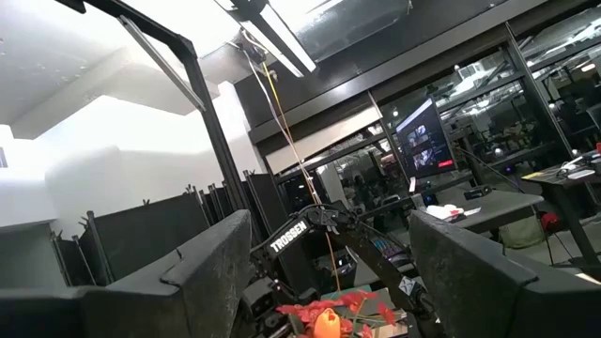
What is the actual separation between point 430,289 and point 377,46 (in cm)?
375.3

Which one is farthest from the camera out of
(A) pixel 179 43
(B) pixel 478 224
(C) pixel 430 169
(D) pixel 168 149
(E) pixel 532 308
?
(D) pixel 168 149

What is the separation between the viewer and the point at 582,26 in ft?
11.050

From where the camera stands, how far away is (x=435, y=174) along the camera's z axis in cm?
139.3

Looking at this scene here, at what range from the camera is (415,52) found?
342.7 cm

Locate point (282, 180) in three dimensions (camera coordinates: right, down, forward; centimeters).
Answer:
(-29.1, 14.0, 366.5)

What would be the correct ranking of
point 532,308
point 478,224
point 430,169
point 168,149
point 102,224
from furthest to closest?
point 168,149
point 102,224
point 430,169
point 478,224
point 532,308

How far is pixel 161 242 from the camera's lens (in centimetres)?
236.6

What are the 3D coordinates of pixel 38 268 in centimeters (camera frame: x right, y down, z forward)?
(-243.5, 90.0, 274.5)

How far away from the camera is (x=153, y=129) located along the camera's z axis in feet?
10.537

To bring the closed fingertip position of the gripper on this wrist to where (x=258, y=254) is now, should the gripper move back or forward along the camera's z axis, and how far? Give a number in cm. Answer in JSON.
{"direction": "forward", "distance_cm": 49.1}

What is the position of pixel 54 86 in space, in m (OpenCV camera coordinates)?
(-2.318, -0.757, 2.778)

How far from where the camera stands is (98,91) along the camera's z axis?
2858mm

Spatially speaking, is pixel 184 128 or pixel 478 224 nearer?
pixel 478 224

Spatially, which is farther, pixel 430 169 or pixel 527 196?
pixel 430 169

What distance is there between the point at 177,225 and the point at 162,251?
0.246 m

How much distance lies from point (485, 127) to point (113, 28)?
3.824 metres

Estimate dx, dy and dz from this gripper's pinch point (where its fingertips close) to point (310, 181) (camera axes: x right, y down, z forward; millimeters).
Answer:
(35, 130, 3492)

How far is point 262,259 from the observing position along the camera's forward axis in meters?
0.600

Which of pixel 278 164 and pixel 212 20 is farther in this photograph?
pixel 278 164

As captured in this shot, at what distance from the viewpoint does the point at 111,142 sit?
2.813m

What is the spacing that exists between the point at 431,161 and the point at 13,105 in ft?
11.903

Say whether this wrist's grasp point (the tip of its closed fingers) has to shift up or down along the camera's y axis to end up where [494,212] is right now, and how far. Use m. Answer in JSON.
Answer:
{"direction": "down", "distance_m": 0.152}

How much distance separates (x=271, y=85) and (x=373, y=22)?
1302 mm

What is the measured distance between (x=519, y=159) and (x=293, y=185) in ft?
8.467

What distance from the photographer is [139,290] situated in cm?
5.6

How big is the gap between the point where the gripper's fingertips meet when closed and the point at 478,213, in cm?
134.6
